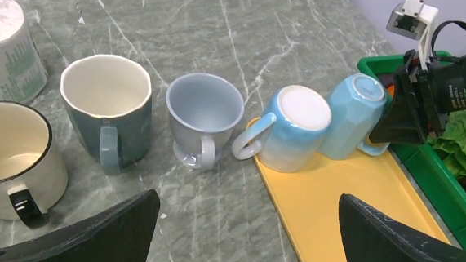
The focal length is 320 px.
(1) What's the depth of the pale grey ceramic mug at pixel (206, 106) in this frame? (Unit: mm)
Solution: 390
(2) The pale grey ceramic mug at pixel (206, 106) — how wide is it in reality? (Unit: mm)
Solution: 76
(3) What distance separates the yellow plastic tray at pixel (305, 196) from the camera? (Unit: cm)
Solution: 43.0
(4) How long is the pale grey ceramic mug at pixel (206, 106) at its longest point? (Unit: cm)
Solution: 11.8
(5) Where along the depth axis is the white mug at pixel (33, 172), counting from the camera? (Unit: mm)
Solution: 275
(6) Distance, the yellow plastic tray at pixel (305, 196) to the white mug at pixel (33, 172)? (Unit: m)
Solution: 0.303
